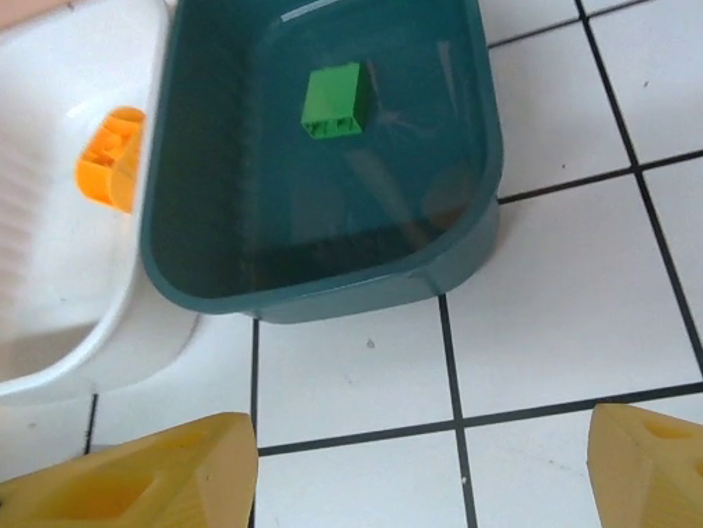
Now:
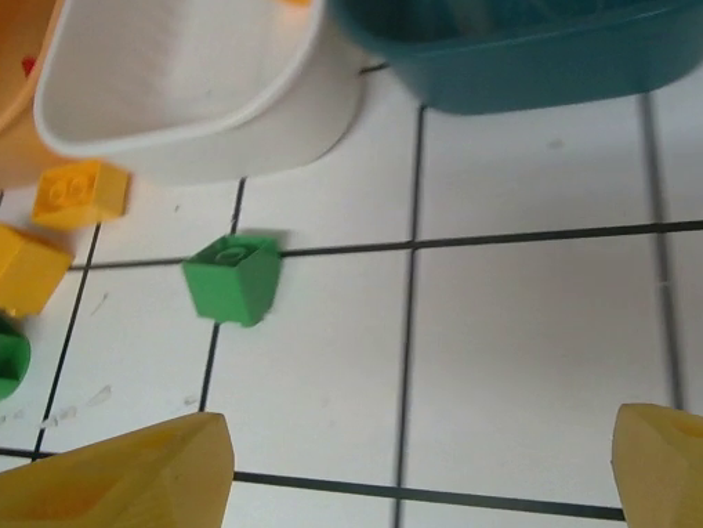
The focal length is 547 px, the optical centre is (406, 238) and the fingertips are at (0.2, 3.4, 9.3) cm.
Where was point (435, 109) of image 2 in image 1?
[266, 322]
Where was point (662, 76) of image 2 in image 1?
[450, 284]
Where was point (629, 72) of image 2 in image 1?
[420, 287]
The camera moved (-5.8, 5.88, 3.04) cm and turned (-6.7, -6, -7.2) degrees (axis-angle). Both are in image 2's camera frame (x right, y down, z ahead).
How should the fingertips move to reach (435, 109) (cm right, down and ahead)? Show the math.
In image 1: (266, 322)
Lens distortion: small
Corrected for the turn = (266, 322) rotated by (6.7, 6, 7.2) degrees = (321, 242)
Shift in y = 242 − 109 = 133 px
Pixels from centre = 242 − 238 = 4 px
Depth = (focal length × move down − pixels from centre × move ahead) / shift = (547 × 5.88 − 4 × 3.04) / 133 = (3216.36 − 12.16) / 133 = 3204.2 / 133 = 24.1 cm
Right of the camera = (x − centre x) × depth / focal length = (435 − 406) × 24.1 / 547 = 1.3 cm
Down from the camera = (y − centre y) × depth / focal length = (109 − 238) × 24.1 / 547 = -5.7 cm
From the fingertips = (right, down, depth) − fingertips = (1.3, -5.7, 24.1) − (0.2, 3.4, 9.3) = (1.1, -9.1, 14.8) cm
If I closed now, would that point be between the fingertips? no
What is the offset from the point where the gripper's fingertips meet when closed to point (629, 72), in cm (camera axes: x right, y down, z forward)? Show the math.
In image 1: (420, 287)
Lens distortion: small
Corrected for the turn = (420, 287) rotated by (6.7, 6, 7.2) degrees = (475, 228)
Shift in y = 228 − 72 = 156 px
Pixels from centre = 228 − 238 = -10 px
Depth = (focal length × move down − pixels from centre × move ahead) / shift = (547 × 5.88 − (-10) × 3.04) / 156 = (3216.36 − (-30.4)) / 156 = 3246.76 / 156 = 20.8 cm
Right of the camera = (x − centre x) × depth / focal length = (629 − 406) × 20.8 / 547 = 8.5 cm
Down from the camera = (y − centre y) × depth / focal length = (72 − 238) × 20.8 / 547 = -6.3 cm
From the fingertips = (right, down, depth) − fingertips = (8.5, -6.3, 20.8) − (0.2, 3.4, 9.3) = (8.3, -9.7, 11.5) cm
If I closed now, would that point be between the fingertips? no
